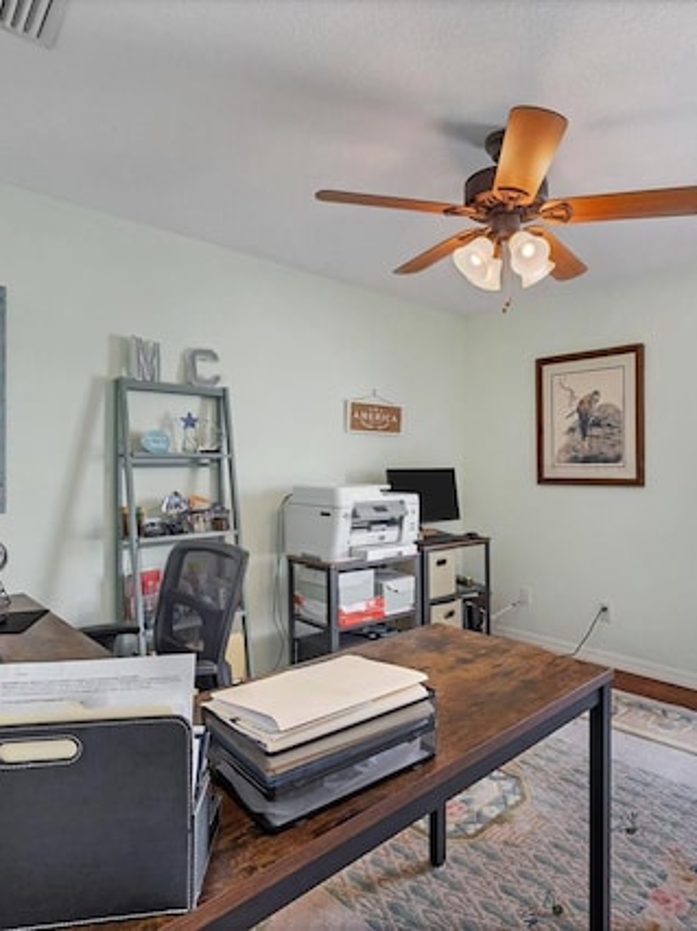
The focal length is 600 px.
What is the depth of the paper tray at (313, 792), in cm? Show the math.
Edge pixels: (212, 767), (432, 755)
Physical size ≈ 32.6 cm
Size in pixels = √((432 - 212)² + (767 - 755)²) = 220 px
Depth = focal length · physical size / size in pixels = 600 · 32.6 / 220 = 88.9 cm
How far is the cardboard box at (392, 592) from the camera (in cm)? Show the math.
Edge pixels: (390, 568), (390, 617)
Physical size ≈ 27.4 cm
Size in pixels = 617 - 568 = 49 px
Depth = focal length · physical size / size in pixels = 600 · 27.4 / 49 = 335.5 cm
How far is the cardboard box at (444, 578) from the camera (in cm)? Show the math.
Edge pixels: (441, 551), (441, 599)
Physical size ≈ 29.0 cm
Size in pixels = 599 - 551 = 48 px
Depth = focal length · physical size / size in pixels = 600 · 29.0 / 48 = 362.5 cm
